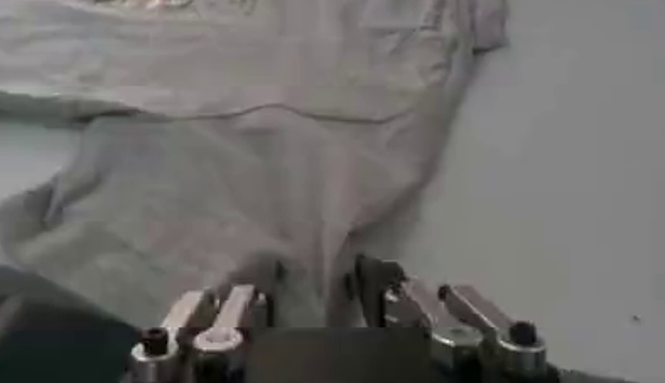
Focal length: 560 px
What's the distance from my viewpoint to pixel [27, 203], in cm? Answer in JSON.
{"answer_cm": 25.0}
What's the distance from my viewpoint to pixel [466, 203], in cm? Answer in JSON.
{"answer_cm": 26.2}
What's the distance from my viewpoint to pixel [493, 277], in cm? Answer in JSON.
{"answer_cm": 23.3}
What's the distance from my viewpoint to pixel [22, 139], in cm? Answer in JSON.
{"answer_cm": 30.3}
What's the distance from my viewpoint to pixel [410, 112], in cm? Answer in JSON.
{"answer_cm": 30.1}
